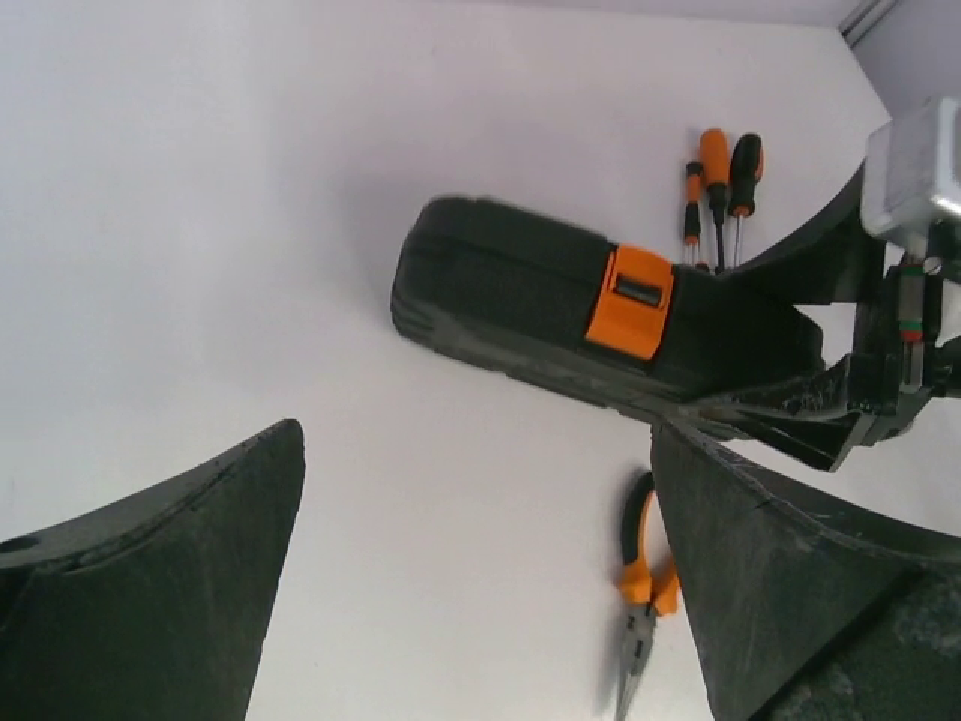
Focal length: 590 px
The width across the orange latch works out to 3.5 centimetres.
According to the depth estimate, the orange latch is 29.0 centimetres from the camera.
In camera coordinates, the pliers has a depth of 38.5 centimetres.
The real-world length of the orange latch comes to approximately 5.4 centimetres.
